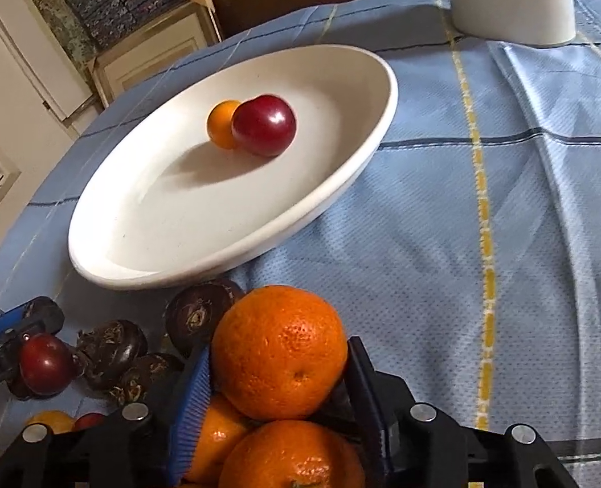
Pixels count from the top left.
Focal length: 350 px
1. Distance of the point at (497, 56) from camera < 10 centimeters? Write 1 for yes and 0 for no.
0
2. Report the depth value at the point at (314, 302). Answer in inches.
~4.3 inches
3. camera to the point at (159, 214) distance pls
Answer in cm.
~24.0 centimeters
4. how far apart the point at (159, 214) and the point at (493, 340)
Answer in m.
~0.223 meters
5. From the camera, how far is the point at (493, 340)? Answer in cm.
~11.6 centimeters
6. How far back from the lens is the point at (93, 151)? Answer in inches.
~17.5 inches
